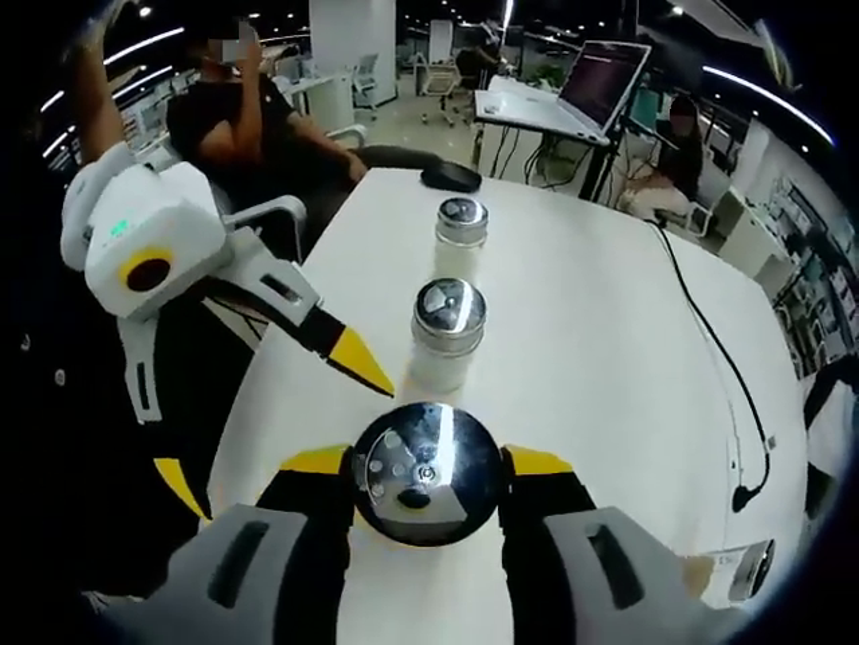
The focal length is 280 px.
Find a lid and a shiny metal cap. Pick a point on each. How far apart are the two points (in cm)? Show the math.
Lid: pixel (427, 470), depth ≈ 9.1 cm
Shiny metal cap: pixel (448, 319), depth ≈ 16.3 cm
Difference across the image ≈ 5.6 cm
Depth difference = 16.3 − 9.1 = 7.2 cm
Straight-line distance = √(difference across the image² + depth difference²) = √(5.6² + 7.2²) = 9.1 cm
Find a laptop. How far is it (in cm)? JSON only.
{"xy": [561, 117], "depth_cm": 43.9}
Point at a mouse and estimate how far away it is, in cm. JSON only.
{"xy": [446, 175], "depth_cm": 40.4}
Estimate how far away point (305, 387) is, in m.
0.224
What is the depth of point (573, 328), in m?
0.270
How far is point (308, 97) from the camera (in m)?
2.285
